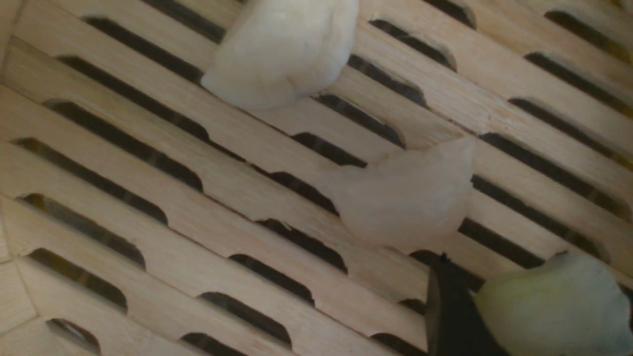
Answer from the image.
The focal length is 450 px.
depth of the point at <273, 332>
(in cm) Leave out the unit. 14.4
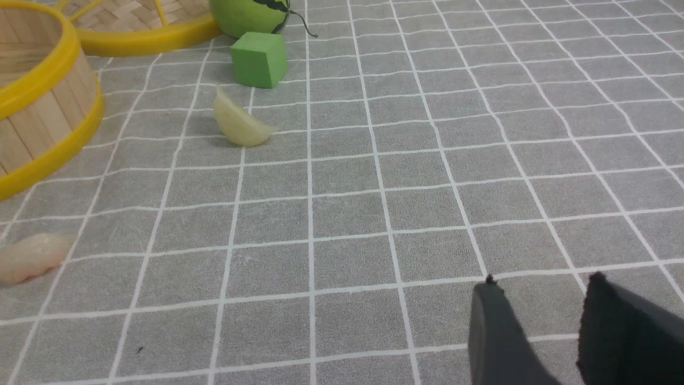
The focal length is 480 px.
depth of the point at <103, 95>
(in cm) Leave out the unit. 42.3
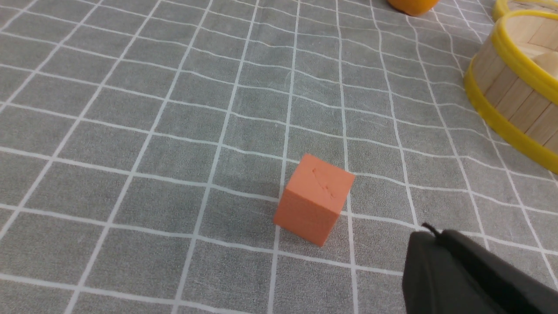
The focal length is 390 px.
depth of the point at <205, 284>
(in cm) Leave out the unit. 20.5
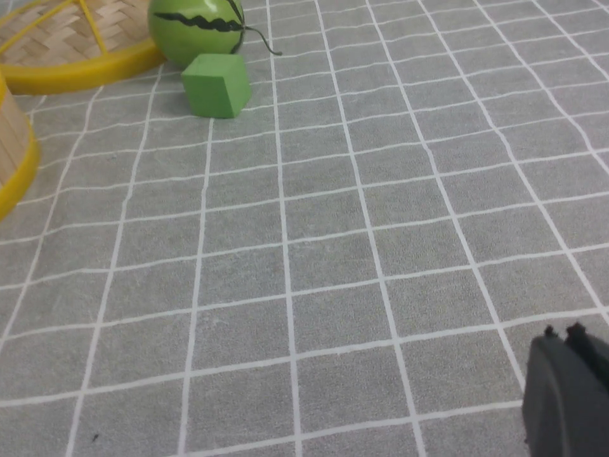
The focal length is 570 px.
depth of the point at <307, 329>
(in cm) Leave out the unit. 28.2
